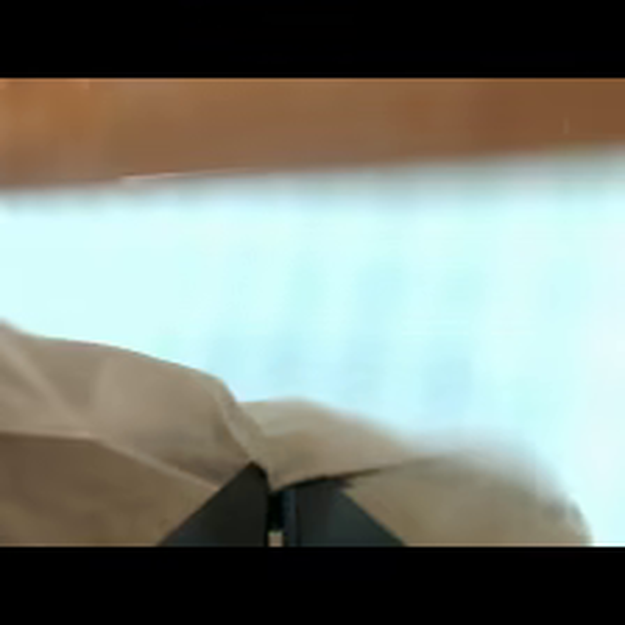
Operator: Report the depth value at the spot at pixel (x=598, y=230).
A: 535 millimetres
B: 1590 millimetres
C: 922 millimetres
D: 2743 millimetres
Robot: A
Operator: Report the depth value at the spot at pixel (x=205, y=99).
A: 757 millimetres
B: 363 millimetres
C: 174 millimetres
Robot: A
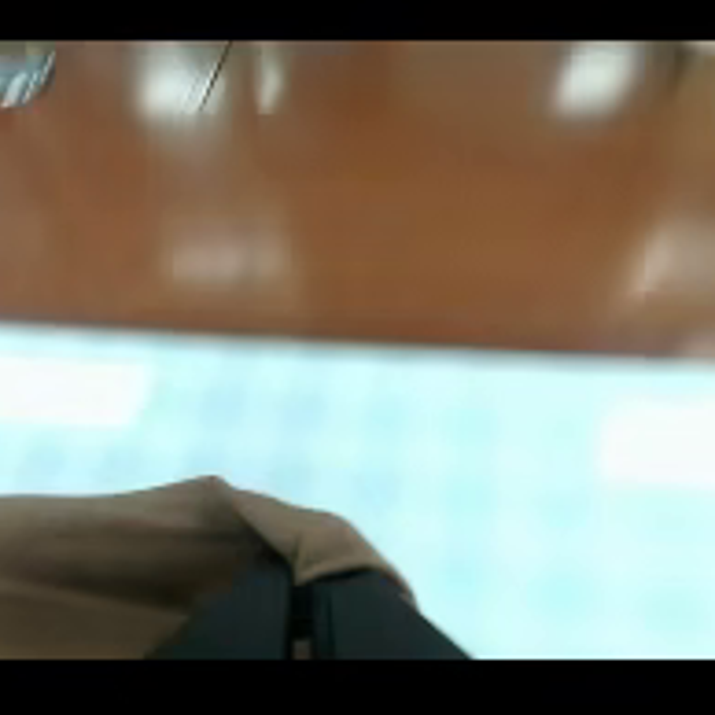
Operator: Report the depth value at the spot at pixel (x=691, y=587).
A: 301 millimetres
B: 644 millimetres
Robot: B
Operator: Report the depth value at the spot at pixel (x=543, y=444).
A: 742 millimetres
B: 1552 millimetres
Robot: A
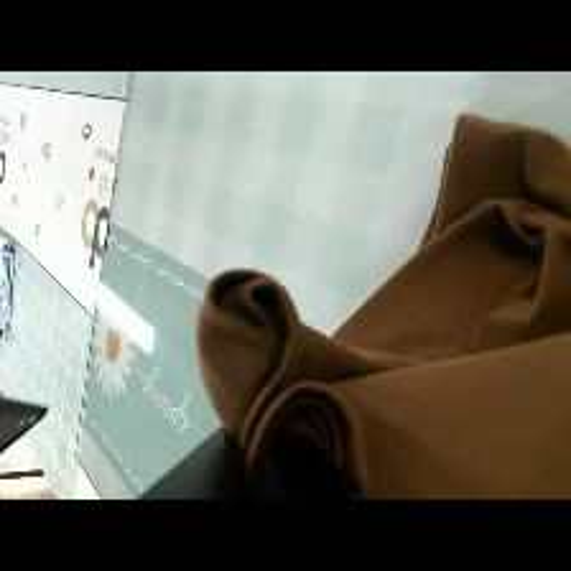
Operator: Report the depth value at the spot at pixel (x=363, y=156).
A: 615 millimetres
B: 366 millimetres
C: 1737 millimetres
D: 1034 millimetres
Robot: B
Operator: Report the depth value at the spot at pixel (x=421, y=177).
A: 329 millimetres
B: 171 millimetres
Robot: A
